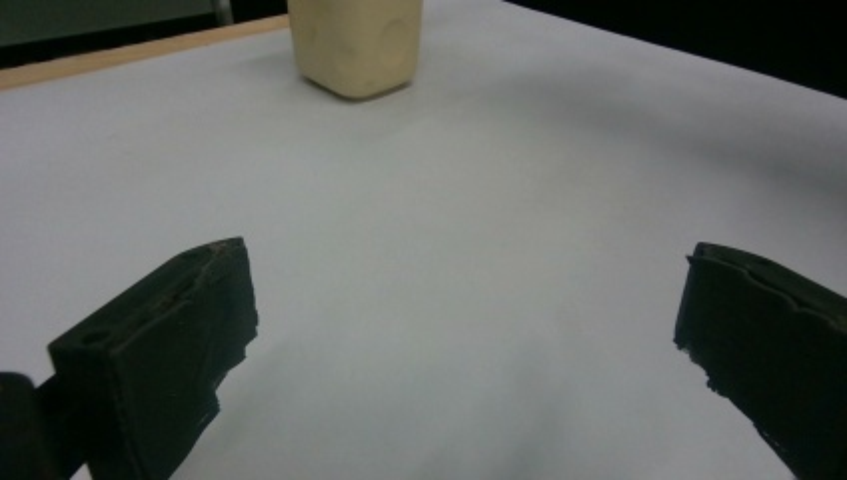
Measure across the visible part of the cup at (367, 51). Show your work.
Real size ≈ 9.7 cm
Opposite edges: (294, 51), (418, 51)
Size in pixels = 418 − 294 = 124 px
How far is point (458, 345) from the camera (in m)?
0.181
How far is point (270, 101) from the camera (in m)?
0.331
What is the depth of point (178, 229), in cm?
21.8
